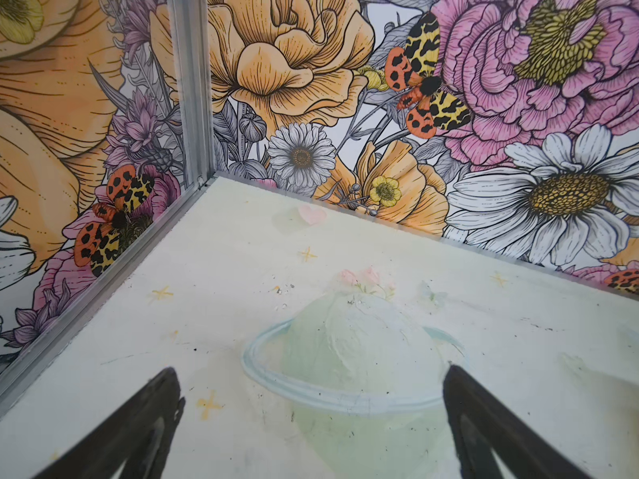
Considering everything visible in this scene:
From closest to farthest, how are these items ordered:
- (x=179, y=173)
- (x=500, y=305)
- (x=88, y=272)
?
1. (x=88, y=272)
2. (x=500, y=305)
3. (x=179, y=173)

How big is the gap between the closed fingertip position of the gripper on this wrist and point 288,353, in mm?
222

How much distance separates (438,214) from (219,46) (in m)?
0.468

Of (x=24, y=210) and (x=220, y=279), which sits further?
(x=220, y=279)

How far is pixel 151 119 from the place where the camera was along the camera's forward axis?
0.380 m

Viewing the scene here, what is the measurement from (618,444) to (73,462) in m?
0.490

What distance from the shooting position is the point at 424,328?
0.364 meters

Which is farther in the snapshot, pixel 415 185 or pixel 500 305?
pixel 415 185

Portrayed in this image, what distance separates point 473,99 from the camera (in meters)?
0.395

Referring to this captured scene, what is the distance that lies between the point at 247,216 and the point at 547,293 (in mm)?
524

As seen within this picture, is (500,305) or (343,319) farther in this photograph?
(500,305)

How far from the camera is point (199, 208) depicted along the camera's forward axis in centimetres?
43.4

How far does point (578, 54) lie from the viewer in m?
0.344

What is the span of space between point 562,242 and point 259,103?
0.601 metres

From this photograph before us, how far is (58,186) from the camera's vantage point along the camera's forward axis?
0.898 ft

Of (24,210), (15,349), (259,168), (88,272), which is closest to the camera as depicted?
(24,210)

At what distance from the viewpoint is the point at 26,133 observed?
0.232 meters

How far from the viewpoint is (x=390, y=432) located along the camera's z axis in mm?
271

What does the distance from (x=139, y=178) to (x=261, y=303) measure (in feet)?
0.835

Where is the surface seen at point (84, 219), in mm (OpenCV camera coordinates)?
(-282, -22, 316)

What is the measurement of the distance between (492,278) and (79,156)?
1.979ft

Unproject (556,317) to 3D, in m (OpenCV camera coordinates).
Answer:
(0.372, 0.114, 0.432)

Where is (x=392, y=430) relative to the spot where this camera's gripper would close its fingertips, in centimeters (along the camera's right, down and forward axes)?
(7.4, 12.9, 17.7)

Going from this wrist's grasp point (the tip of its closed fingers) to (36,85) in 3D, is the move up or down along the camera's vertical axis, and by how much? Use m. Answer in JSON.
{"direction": "up", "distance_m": 0.176}

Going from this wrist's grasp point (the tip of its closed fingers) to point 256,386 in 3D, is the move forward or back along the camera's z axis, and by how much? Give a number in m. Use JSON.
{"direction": "forward", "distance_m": 0.178}

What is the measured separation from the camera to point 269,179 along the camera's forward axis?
21.37 inches

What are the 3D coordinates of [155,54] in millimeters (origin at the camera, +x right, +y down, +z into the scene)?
(-222, -234, 353)
